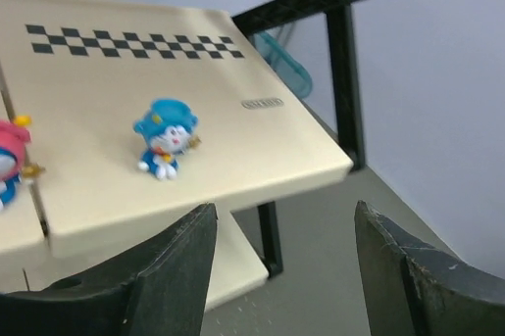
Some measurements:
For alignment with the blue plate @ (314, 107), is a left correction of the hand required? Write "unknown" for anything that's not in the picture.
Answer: unknown
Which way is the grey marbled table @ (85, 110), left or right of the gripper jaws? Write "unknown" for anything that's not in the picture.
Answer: unknown
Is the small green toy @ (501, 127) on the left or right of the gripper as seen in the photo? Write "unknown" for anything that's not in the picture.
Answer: unknown
